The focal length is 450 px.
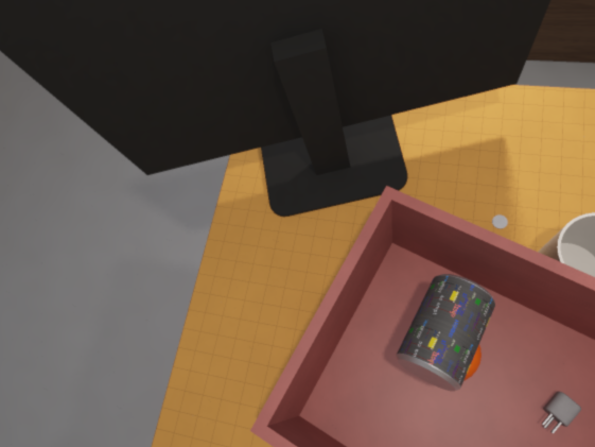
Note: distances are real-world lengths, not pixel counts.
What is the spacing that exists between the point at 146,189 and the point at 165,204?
12.0 cm

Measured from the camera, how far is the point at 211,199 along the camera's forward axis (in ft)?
6.05

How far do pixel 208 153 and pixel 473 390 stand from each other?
1.585 ft

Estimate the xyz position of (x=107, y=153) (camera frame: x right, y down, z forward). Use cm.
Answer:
(-83.9, -31.0, 202.6)

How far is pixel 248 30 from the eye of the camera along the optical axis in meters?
0.46

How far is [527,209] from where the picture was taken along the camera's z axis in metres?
0.64

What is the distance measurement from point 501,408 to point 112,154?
188.5 cm

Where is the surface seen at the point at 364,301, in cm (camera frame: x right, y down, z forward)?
(9.5, 11.0, 64.2)

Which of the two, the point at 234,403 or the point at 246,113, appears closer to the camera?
the point at 246,113

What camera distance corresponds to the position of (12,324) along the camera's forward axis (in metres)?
1.83

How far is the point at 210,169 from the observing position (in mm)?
1892

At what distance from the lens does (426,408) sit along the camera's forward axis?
1.903 feet

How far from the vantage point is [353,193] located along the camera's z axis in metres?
0.69

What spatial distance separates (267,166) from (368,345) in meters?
0.32

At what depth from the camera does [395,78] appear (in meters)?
0.56

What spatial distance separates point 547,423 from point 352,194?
393 millimetres

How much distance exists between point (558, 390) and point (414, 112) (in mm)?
448

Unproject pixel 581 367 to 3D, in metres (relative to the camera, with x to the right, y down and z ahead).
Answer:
(0.359, 0.182, 0.560)

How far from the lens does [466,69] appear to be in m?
0.57

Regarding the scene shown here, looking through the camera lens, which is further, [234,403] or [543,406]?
[234,403]
